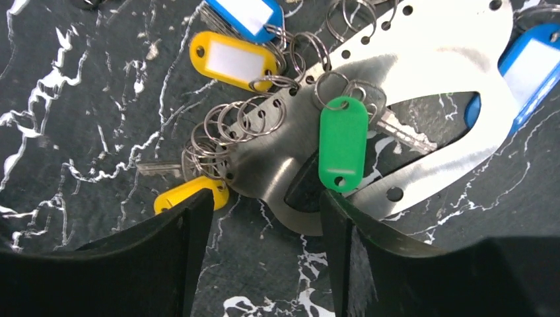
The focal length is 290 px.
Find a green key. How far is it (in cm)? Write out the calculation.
Position in the image: (343, 128)
Edge pixels: (319, 142), (365, 145)
Size in the image = sqrt((365 - 319)^2 + (145 - 142)^2) = 46 px
Physical size ≈ 2.2 cm
Distance = focal length * physical size / size in the image = 290 * 2.2 / 46 = 13.9 cm
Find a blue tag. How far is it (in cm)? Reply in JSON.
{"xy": [529, 63], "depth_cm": 11.6}
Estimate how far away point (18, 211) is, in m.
0.22
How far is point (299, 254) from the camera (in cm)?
16.4
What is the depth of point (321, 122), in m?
0.14
